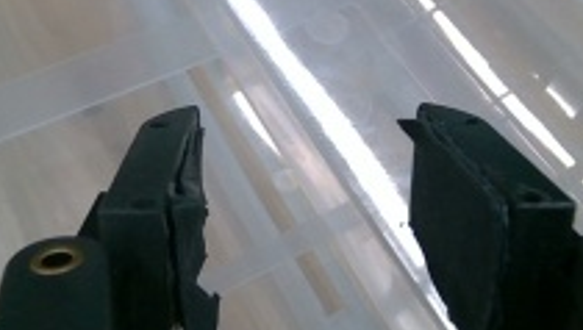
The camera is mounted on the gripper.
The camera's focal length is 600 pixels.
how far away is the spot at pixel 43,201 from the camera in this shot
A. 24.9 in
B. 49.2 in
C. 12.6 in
C
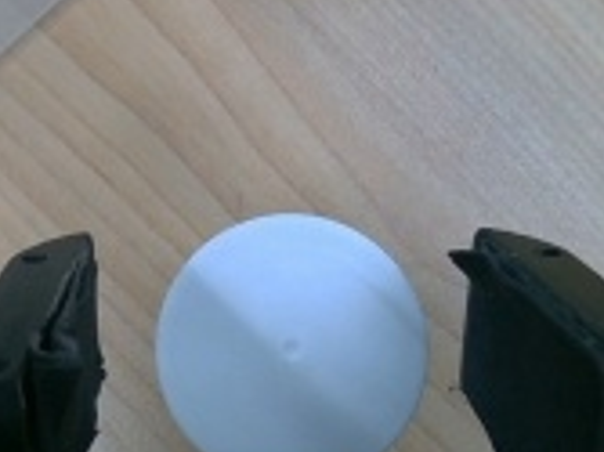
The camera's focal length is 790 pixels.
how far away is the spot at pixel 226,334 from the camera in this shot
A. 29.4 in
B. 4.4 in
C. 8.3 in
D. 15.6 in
B
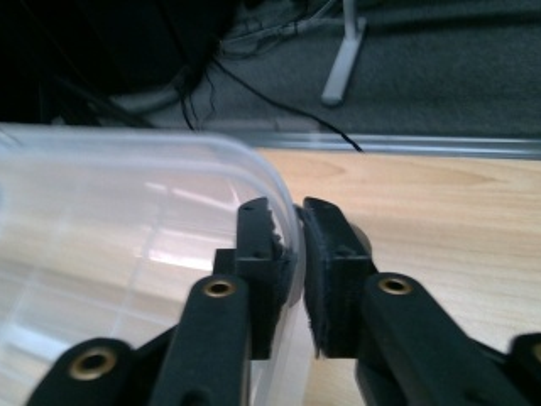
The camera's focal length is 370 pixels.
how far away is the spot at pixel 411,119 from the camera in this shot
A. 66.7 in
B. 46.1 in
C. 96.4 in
B
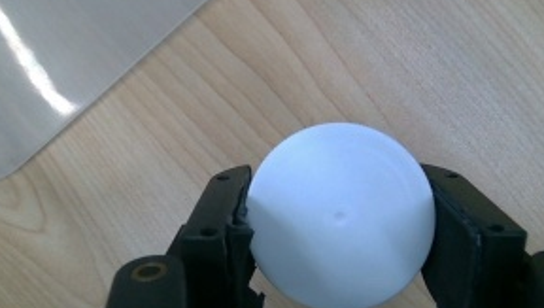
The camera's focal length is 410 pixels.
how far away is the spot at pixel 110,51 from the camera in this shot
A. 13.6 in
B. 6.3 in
B
